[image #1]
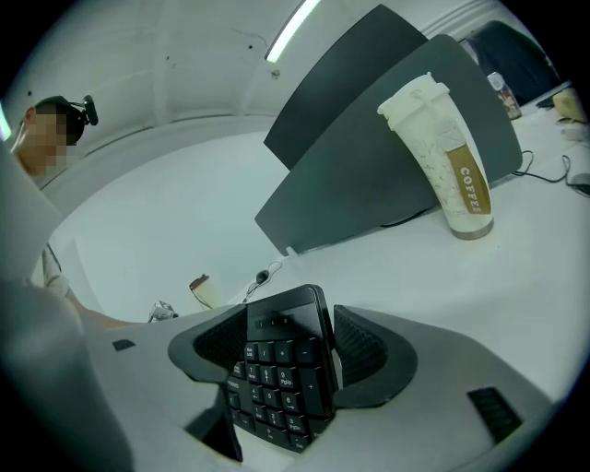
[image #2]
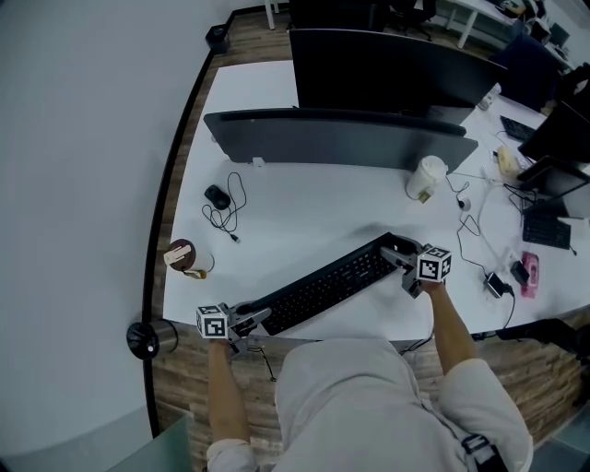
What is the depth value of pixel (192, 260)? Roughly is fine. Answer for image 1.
43 inches
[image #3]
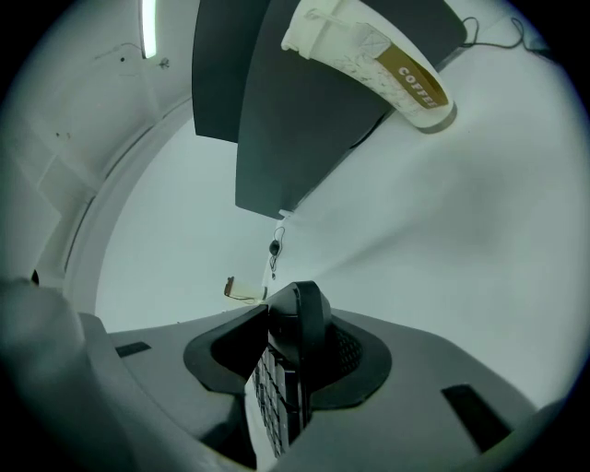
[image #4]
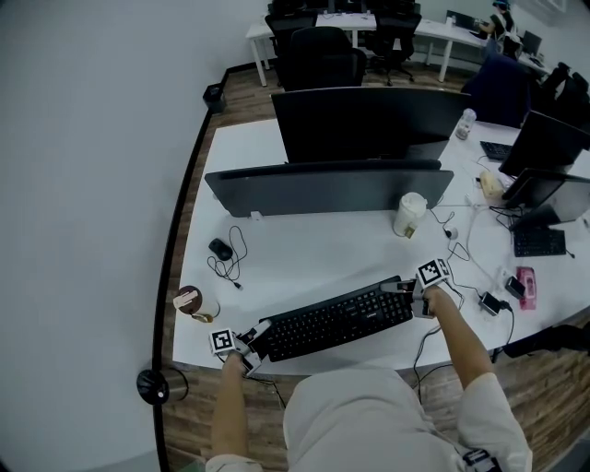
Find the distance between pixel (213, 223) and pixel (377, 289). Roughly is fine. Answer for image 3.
60 inches
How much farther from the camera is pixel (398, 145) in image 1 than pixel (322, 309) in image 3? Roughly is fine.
4 inches
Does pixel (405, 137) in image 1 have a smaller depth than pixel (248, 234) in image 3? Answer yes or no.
Yes
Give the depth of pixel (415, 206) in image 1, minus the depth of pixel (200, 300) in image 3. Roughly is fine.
-34 inches
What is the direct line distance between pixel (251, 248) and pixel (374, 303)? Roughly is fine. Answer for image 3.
53 inches
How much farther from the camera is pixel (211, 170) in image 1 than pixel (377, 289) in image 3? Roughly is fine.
53 inches
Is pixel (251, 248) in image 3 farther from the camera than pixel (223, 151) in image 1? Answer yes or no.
No
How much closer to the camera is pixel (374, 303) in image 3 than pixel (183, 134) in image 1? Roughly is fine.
53 inches
